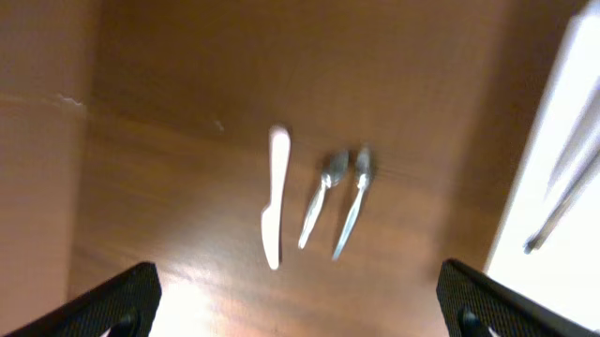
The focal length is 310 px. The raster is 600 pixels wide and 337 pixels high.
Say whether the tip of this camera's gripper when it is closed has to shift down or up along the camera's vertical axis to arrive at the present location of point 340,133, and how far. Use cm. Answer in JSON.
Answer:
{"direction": "up", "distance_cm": 7.6}

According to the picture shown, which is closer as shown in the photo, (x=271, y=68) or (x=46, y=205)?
(x=271, y=68)

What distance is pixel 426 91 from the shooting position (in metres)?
0.33

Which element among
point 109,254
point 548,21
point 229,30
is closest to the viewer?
point 548,21

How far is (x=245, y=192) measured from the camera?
0.39m

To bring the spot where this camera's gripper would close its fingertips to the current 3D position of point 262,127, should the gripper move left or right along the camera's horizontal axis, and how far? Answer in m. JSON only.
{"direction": "left", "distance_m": 0.046}

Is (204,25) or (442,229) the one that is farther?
(204,25)

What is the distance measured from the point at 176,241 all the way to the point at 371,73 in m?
0.34

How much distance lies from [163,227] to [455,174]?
15.03 inches

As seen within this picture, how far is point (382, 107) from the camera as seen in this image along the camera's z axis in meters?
0.34

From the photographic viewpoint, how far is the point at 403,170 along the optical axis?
1.141 feet

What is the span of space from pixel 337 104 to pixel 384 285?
226mm

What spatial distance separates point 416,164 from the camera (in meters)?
0.34

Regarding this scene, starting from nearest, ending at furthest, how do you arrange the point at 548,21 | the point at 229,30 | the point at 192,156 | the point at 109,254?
the point at 548,21 → the point at 229,30 → the point at 192,156 → the point at 109,254

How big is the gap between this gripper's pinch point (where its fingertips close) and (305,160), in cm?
27.9

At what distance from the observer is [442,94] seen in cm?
33.0

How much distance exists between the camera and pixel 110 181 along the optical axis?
0.43 meters

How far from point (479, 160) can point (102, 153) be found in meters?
0.49

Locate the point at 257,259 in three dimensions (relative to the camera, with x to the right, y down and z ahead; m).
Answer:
(-0.058, 0.119, 0.400)

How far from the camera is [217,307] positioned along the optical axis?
1.387ft

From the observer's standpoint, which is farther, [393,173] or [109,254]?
[109,254]

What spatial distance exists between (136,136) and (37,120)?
0.377 ft

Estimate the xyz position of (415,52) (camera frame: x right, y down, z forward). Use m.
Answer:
(0.125, -0.127, 0.330)

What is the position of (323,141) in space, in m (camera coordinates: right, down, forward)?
(0.027, -0.032, 0.363)

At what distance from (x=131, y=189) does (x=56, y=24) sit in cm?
22.6

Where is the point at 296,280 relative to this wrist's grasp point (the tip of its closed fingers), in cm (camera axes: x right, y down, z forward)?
(-0.5, 11.0, 29.7)

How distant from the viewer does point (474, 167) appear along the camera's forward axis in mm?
331
